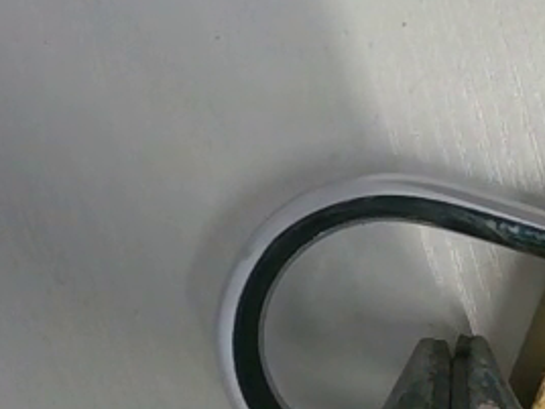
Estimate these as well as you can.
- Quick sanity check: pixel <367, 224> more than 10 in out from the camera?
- No.
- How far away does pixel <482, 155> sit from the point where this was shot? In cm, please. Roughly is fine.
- 14 cm.
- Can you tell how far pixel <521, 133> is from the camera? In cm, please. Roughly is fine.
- 14 cm.
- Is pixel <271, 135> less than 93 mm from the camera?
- No.
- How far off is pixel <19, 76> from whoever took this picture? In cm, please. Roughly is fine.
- 14 cm.
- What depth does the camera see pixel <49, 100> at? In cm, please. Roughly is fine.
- 14 cm.
